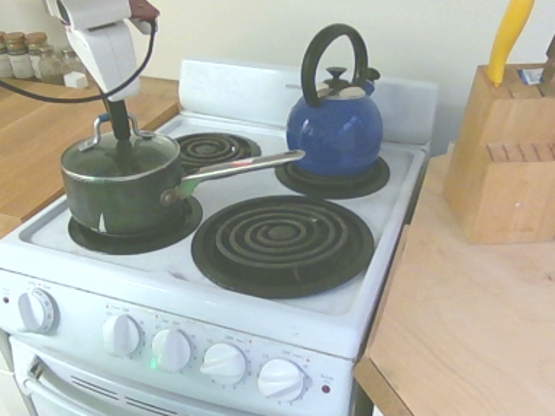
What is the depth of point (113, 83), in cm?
59.8
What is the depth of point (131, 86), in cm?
60.9
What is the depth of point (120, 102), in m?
0.701
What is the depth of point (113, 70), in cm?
59.2
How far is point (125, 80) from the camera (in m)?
0.603
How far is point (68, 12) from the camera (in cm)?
55.8
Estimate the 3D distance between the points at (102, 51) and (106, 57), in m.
0.007
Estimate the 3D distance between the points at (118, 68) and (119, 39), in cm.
2.9
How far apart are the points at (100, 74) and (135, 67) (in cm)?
3.7
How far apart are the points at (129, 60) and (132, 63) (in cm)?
0.4
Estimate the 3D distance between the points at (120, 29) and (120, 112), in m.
0.144
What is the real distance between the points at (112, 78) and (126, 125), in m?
0.136
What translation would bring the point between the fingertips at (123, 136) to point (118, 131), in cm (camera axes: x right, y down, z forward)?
-0.2, -0.4, -1.9
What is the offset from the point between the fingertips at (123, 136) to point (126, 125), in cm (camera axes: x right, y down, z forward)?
0.9, -1.2, -1.8
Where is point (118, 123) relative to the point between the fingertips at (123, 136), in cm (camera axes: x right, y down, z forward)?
0.0, -1.2, -2.6
